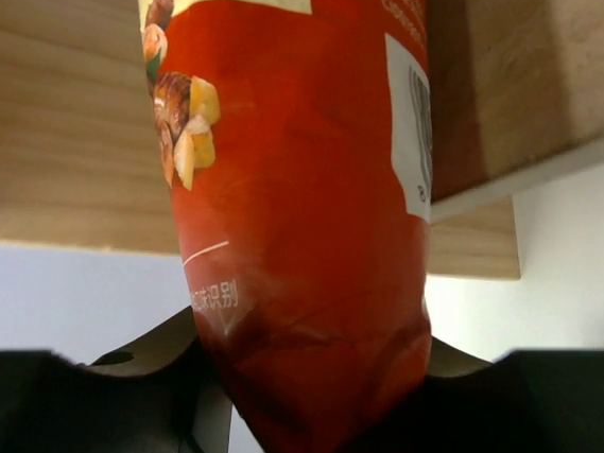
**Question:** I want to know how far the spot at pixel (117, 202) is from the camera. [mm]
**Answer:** about 241 mm

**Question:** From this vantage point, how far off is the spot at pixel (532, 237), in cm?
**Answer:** about 34.0 cm

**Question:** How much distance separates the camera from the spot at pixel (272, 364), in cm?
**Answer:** about 6.7 cm

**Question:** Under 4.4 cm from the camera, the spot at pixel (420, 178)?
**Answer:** no

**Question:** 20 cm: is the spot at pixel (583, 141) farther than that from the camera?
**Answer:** no

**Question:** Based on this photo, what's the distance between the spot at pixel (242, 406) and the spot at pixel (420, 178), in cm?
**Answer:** about 5.2 cm

